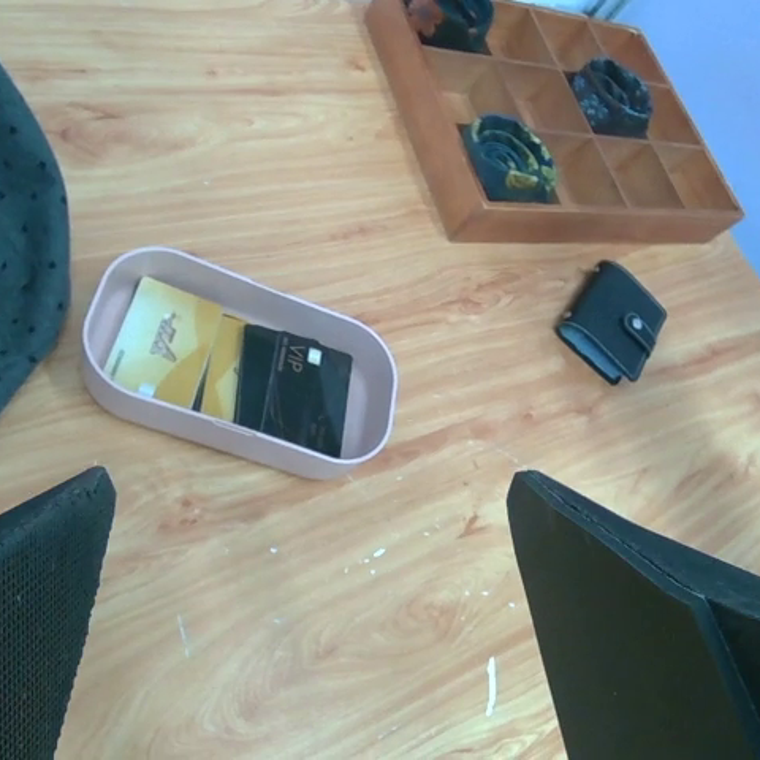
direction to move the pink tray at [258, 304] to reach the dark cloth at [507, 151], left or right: right
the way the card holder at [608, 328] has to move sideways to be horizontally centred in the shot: left.
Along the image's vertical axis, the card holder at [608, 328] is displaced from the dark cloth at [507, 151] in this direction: down.
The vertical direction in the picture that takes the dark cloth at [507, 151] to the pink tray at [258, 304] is down.
